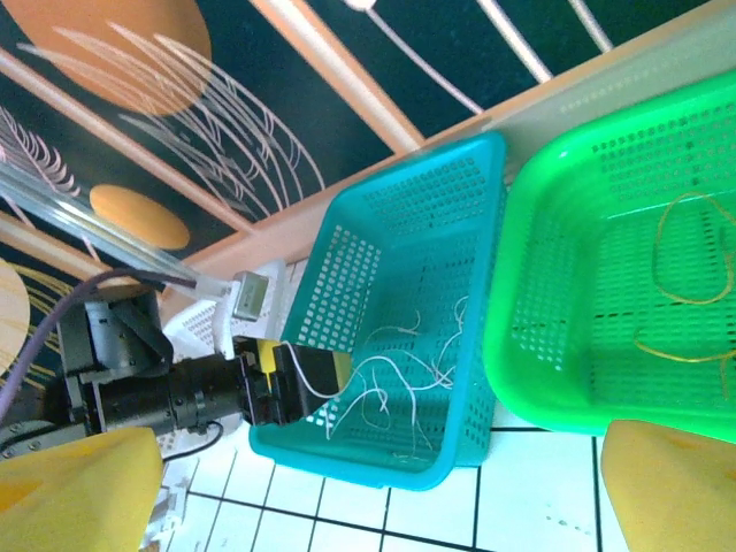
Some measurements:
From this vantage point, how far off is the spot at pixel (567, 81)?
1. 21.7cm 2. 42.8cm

2.

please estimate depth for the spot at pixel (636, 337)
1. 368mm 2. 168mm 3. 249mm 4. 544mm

1.

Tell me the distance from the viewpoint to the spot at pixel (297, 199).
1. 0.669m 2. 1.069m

1.

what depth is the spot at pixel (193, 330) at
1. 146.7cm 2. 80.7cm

2.

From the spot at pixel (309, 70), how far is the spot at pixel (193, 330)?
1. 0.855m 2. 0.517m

2.

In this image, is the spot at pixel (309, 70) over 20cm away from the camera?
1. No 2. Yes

2.

